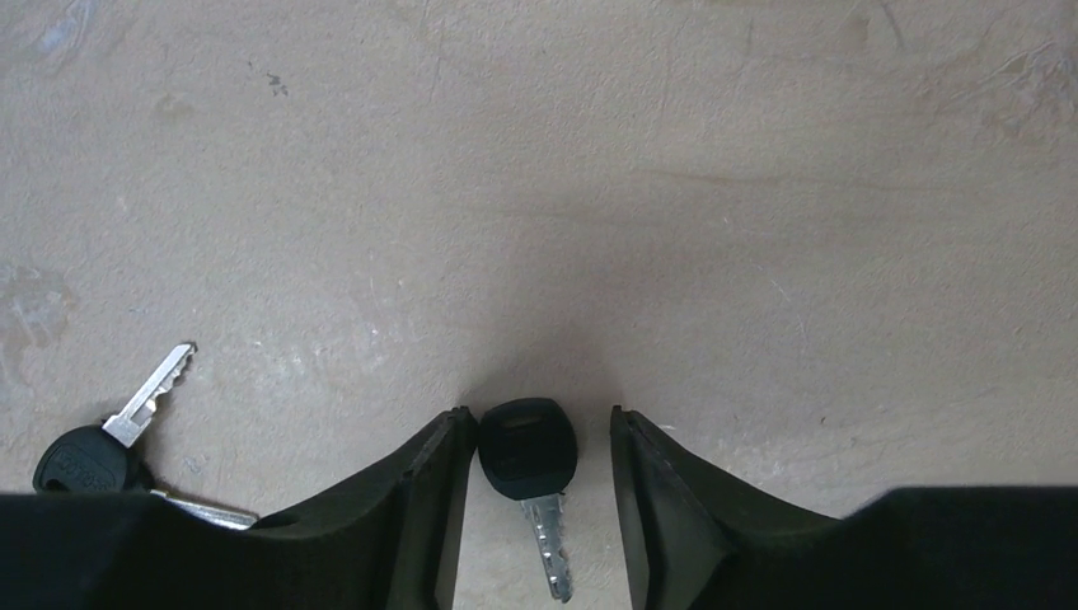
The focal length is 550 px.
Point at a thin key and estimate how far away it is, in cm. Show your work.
Pixel: (125, 426)
Edge pixels: (114, 437), (196, 349)
Size in the image = sqrt((196 - 114)^2 + (437 - 349)^2) = 120 px
Real size: about 3.1 cm
Distance = focal length * real size / size in the image = 550 * 3.1 / 120 = 14.2 cm
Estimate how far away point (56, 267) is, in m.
0.143
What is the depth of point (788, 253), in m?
0.145
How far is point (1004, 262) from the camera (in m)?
0.146
